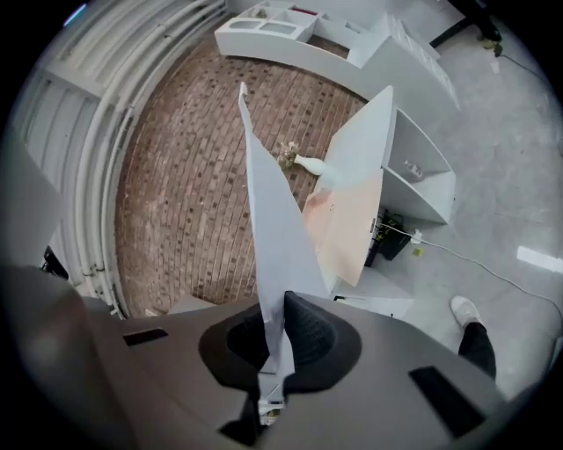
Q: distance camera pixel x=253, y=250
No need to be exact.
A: 107 cm.
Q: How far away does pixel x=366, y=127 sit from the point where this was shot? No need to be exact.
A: 48 cm.
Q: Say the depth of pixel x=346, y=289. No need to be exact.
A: 53 cm.
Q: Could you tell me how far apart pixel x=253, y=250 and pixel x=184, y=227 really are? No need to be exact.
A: 63 cm.
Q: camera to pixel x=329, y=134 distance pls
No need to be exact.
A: 99 cm.
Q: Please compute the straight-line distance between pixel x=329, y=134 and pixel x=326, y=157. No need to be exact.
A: 27 cm.
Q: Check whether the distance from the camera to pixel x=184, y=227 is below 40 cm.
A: No.
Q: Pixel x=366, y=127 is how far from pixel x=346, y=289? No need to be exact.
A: 76 cm.
